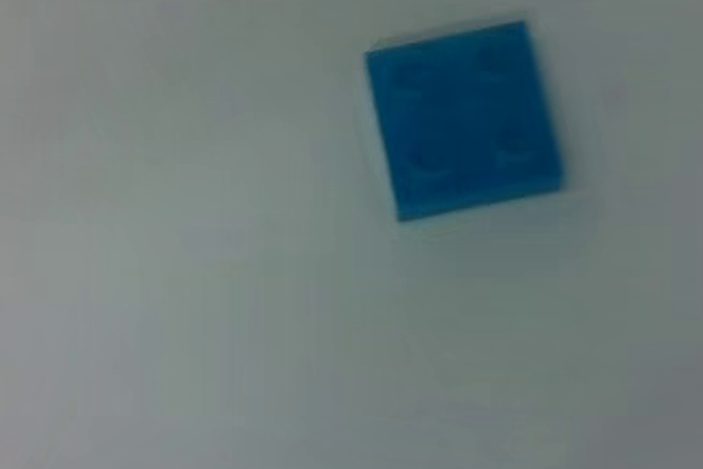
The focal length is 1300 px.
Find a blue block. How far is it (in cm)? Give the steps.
Pixel: (469, 140)
Opposite edges: (449, 37), (482, 202)
Size in the image = √((482 − 449)² + (202 − 37)²) = 168 px
Physical size ≈ 3.3 cm
Depth = focal length × physical size / size in the image = 1300 × 3.3 / 168 = 25.5 cm
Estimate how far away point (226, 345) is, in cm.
23.9
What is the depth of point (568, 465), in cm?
23.0
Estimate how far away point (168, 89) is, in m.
0.25
